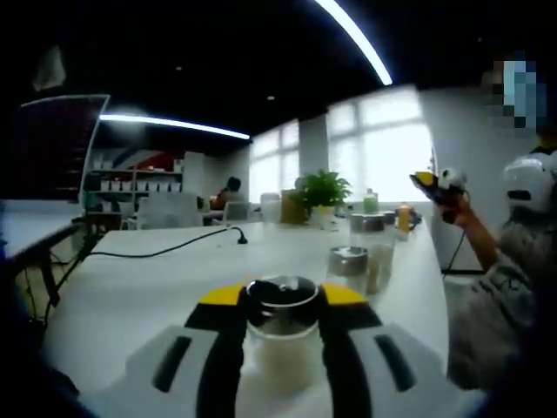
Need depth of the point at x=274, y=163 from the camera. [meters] 4.023 meters
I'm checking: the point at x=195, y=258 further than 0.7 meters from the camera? Nope
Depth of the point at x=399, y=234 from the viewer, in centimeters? 60.6 centimeters
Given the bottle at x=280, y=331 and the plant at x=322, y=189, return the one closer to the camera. The bottle
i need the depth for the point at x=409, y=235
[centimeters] 66.9 centimeters
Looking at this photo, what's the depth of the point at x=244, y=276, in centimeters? 32.8 centimeters
